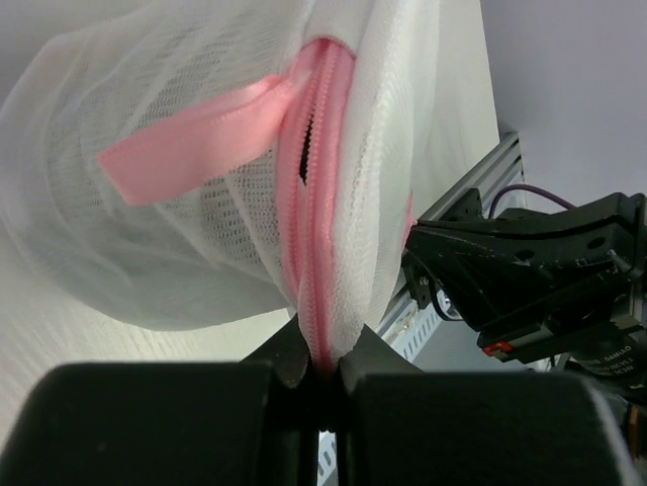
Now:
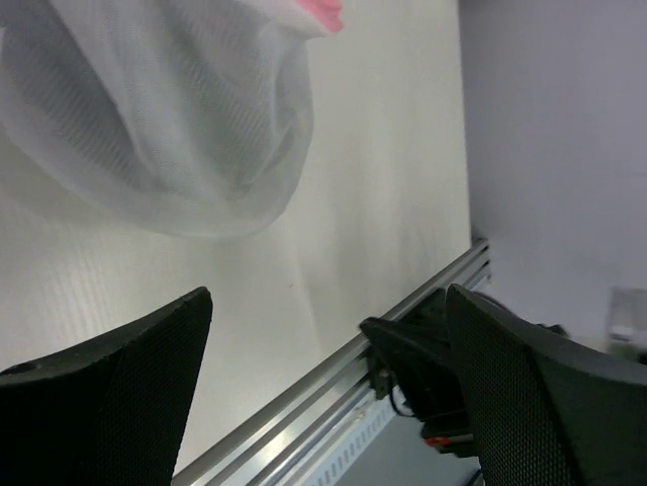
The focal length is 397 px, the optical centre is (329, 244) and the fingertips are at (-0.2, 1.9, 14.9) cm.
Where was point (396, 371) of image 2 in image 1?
[442, 278]
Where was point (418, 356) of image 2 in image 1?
[465, 256]
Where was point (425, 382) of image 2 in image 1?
[476, 284]
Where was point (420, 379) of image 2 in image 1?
[471, 281]
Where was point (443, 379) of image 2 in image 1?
[498, 276]
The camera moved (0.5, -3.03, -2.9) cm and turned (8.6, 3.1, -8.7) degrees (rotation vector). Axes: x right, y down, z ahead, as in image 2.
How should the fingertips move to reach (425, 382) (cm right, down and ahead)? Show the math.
In image 1: (476, 284)
Lens distortion: small
With the camera's turn undone = (476, 284) rotated by (-8.6, -3.1, 8.7) degrees = (444, 365)
Parallax in x = 444 - 425 = 19 px
Pixels from centre = 444 - 329 = 115 px
Depth = (focal length * move right - pixels from centre * move ahead) / parallax = (397 * 0.5 - 115 * (-2.9)) / 19 = (198.5 - (-333.5)) / 19 = 532 / 19 = 28.0 cm
Right of the camera = (x - centre x) * depth / focal length = (425 - 329) * 28.0 / 397 = 6.8 cm
Down from the camera = (y - centre y) * depth / focal length = (382 - 244) * 28.0 / 397 = 9.7 cm
Offset = (right, down, depth) - fingertips = (6.8, 9.7, 28.0) - (-0.2, 1.9, 14.9) = (7.0, 7.8, 13.1) cm
Is that point where the fingertips would close? no
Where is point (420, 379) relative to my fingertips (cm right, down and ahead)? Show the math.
In image 1: (471, 281)
Lens distortion: small
With the camera's turn undone = (471, 281) rotated by (-8.6, -3.1, 8.7) degrees = (439, 361)
Parallax in x = 439 - 420 = 19 px
Pixels from centre = 439 - 329 = 110 px
Depth = (focal length * move right - pixels from centre * move ahead) / parallax = (397 * 0.5 - 110 * (-2.9)) / 19 = (198.5 - (-319)) / 19 = 517.5 / 19 = 27.2 cm
Right of the camera = (x - centre x) * depth / focal length = (420 - 329) * 27.2 / 397 = 6.2 cm
Down from the camera = (y - centre y) * depth / focal length = (379 - 244) * 27.2 / 397 = 9.2 cm
Offset = (right, down, depth) - fingertips = (6.2, 9.2, 27.2) - (-0.2, 1.9, 14.9) = (6.4, 7.3, 12.3) cm
Is that point where the fingertips would close? no
